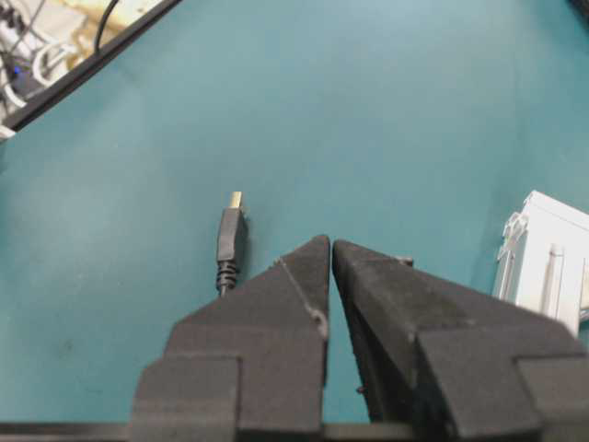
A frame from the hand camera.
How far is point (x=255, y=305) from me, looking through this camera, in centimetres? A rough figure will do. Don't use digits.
nine centimetres

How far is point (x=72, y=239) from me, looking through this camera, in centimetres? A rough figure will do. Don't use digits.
twenty-six centimetres

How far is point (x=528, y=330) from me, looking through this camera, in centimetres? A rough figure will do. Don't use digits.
eight centimetres

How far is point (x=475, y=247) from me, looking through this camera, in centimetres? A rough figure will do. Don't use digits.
thirty-two centimetres

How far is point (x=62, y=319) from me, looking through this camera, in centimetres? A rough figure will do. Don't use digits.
twenty-four centimetres

